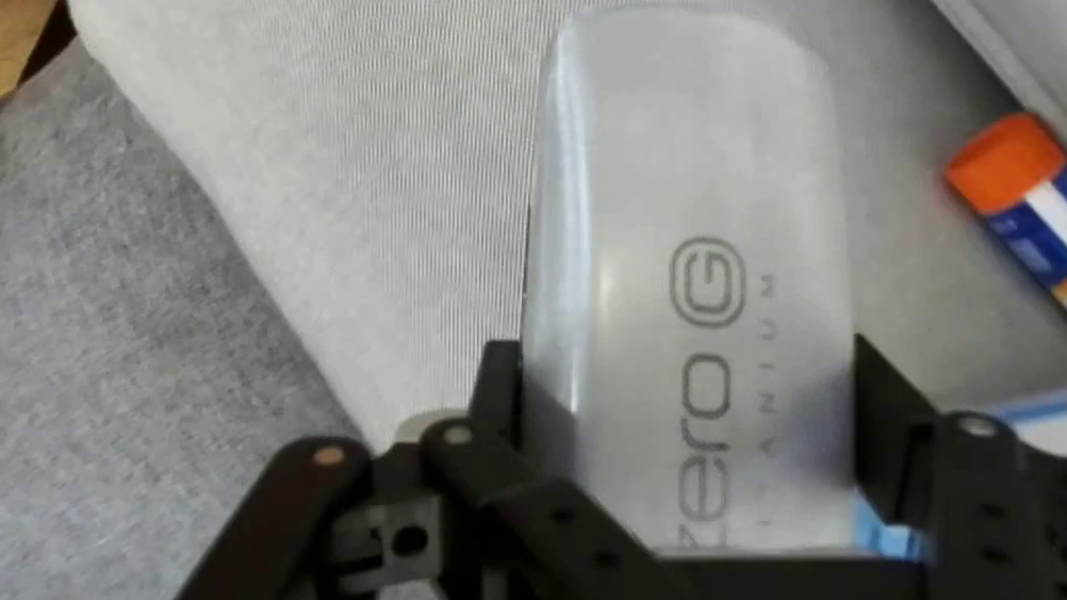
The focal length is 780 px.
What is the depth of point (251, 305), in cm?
45.2
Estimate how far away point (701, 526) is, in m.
0.140
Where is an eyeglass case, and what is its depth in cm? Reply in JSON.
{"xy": [683, 174], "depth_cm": 15.0}
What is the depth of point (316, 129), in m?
0.267
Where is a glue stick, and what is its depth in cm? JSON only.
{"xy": [1066, 239], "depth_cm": 23.0}
